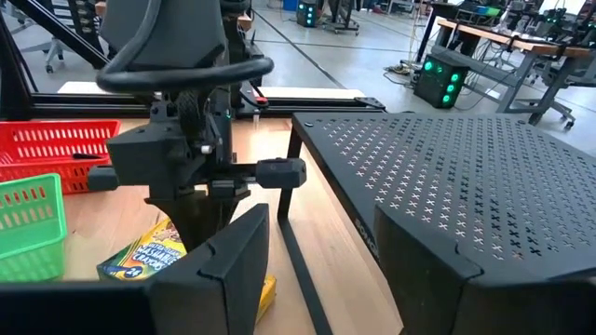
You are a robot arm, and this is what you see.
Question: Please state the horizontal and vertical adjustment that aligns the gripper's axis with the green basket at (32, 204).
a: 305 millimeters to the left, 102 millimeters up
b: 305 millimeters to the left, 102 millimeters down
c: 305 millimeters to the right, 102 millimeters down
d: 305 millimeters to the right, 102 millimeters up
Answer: b

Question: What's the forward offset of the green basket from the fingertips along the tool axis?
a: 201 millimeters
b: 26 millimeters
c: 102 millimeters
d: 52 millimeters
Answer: a

